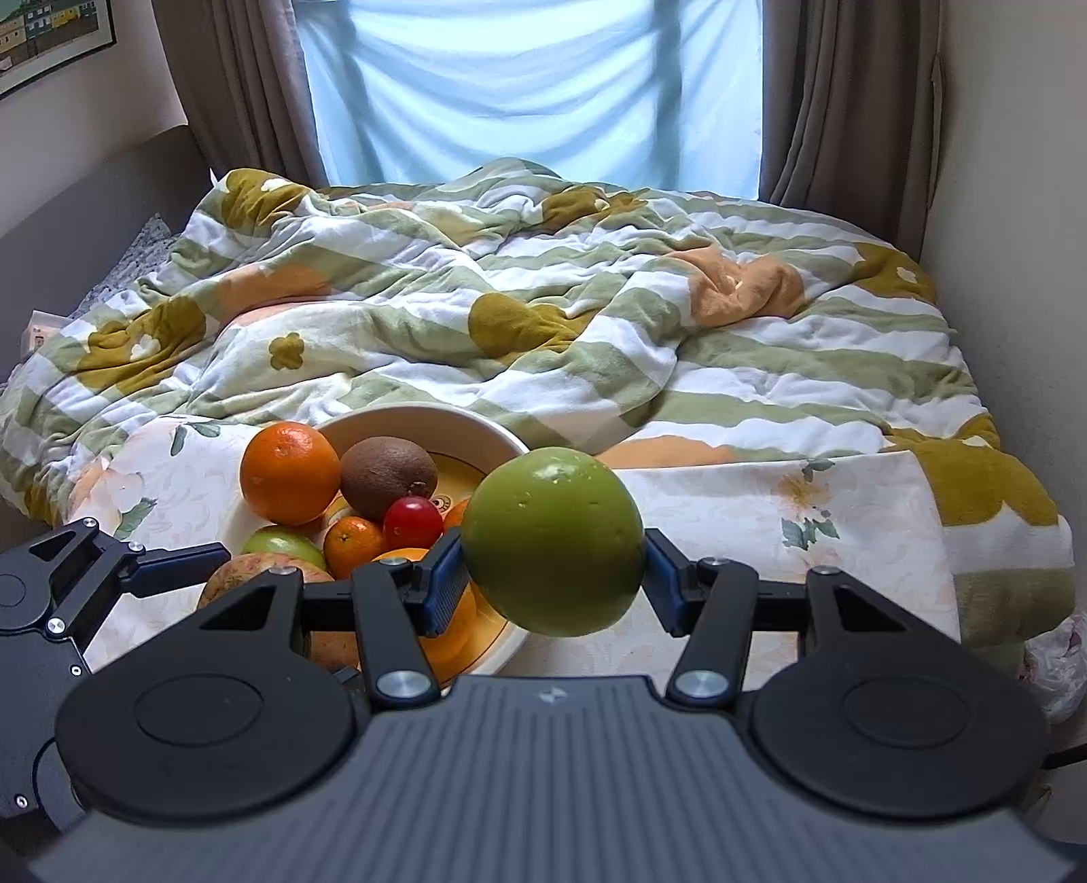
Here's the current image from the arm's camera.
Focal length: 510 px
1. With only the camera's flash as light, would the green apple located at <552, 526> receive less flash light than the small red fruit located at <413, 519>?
no
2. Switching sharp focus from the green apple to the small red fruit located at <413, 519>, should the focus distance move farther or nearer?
farther
